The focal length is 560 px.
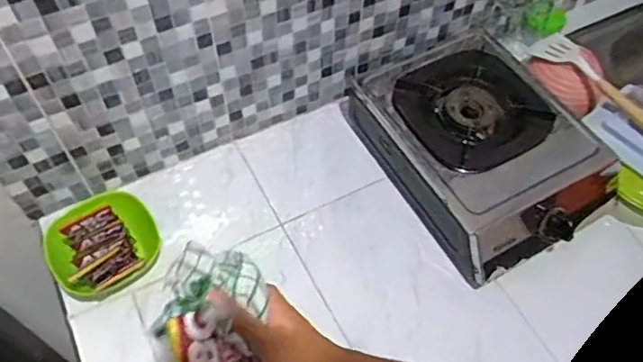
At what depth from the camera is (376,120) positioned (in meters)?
0.87

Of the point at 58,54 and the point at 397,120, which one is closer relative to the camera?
the point at 58,54

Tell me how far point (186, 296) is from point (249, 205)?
52.7 cm

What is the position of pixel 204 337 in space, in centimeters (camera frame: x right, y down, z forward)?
(-7.7, 10.3, 36.7)

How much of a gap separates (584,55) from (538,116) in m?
0.17

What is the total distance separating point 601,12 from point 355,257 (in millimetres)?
763

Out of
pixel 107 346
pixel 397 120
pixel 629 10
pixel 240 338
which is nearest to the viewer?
pixel 240 338

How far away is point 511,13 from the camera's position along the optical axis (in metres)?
1.01

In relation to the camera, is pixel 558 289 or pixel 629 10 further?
pixel 629 10

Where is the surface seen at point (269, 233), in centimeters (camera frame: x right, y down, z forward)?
(-8.3, 8.4, 88.9)

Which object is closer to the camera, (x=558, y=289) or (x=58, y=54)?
(x=58, y=54)

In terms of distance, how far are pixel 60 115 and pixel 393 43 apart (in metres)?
0.55

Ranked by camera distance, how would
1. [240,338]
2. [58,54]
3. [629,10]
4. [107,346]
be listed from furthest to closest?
[629,10] → [107,346] → [58,54] → [240,338]

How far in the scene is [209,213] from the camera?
0.88 meters

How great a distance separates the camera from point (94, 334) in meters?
0.77

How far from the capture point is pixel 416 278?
81.8 cm

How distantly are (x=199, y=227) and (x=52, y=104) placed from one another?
0.27 metres

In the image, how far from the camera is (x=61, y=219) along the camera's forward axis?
781 mm

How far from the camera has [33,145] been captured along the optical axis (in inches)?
30.50

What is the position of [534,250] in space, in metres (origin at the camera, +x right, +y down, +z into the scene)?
(0.304, 0.099, 0.792)

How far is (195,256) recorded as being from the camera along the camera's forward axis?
0.41 metres

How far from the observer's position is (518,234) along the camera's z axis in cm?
78.2

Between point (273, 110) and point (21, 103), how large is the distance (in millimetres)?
388
